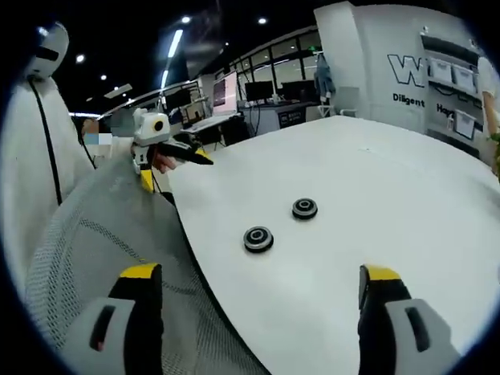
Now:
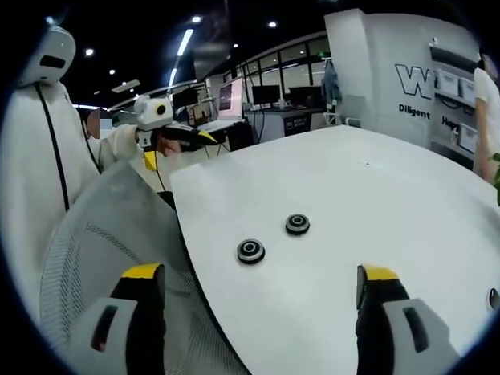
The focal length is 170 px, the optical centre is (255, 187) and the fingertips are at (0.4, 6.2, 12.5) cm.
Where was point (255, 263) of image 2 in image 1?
[263, 252]
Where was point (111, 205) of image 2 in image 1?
[106, 199]
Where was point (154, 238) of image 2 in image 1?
[153, 233]
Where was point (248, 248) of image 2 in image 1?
[255, 236]
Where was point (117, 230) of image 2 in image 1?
[113, 225]
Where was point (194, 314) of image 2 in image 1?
[200, 312]
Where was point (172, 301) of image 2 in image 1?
[175, 299]
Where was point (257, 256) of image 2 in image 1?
[265, 244]
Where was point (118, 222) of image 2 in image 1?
[114, 215]
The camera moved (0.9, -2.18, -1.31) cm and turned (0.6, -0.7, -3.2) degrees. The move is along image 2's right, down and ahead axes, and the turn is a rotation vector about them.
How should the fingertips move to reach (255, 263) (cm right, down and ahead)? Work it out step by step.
Match in image 1: (263, 252)
Lens distortion: too large to triangulate
Estimated depth: about 24.8 cm
Right of the camera: about 0.0 cm
Down from the camera: about 11.9 cm
From the fingertips = (right, down, depth) - fingertips = (0.0, 11.9, 24.8) - (0.4, 6.2, 12.5) = (-0.4, 5.7, 12.3) cm
Would closing now pinch that exact spot? no
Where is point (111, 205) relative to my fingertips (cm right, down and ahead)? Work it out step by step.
Match in image 1: (106, 199)
Lens distortion: too large to triangulate
Estimated depth: about 20.1 cm
Right of the camera: about -23.5 cm
Down from the camera: about 3.0 cm
From the fingertips = (right, down, depth) - fingertips = (-23.5, 3.0, 20.1) - (0.4, 6.2, 12.5) = (-23.9, -3.2, 7.6) cm
Would closing now pinch that exact spot? no
